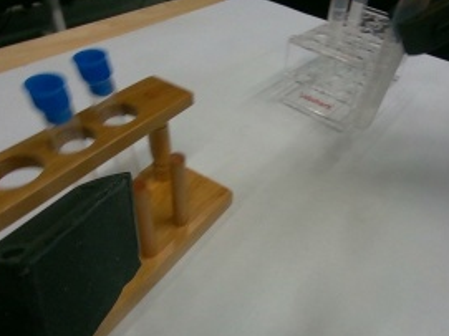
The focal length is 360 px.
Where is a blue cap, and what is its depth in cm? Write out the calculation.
Location: (45, 86)
Edge pixels: (41, 75), (57, 123)
Apparent span = √((57 − 41)² + (123 − 75)²) = 51 px
Real span ≈ 2.2 cm
Depth = focal length × real span / apparent span = 360 × 2.2 / 51 = 15.5 cm
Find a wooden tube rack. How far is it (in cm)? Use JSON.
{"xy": [153, 100], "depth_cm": 21.7}
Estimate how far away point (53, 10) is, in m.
1.537
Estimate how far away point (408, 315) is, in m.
0.225
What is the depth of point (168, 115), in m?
0.216
